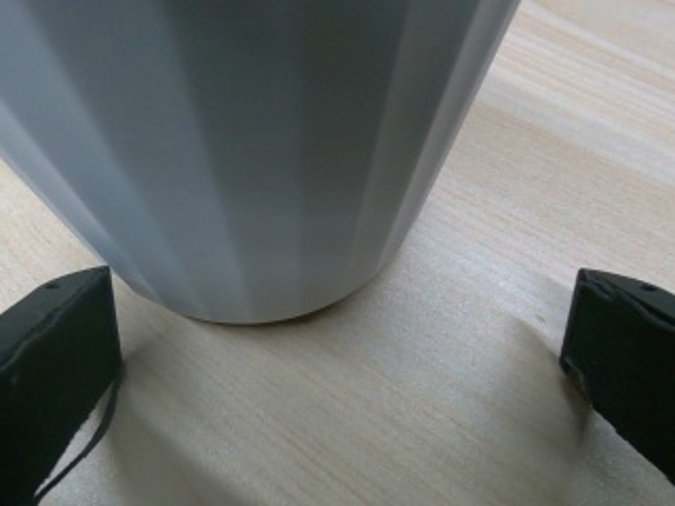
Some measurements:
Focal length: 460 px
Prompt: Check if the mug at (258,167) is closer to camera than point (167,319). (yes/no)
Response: yes

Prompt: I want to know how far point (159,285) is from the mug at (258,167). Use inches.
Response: 1.6 inches

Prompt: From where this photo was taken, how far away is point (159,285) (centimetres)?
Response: 8.0 centimetres

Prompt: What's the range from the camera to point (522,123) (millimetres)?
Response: 133 millimetres

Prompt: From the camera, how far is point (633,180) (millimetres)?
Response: 126 millimetres

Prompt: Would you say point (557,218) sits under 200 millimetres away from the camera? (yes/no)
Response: yes

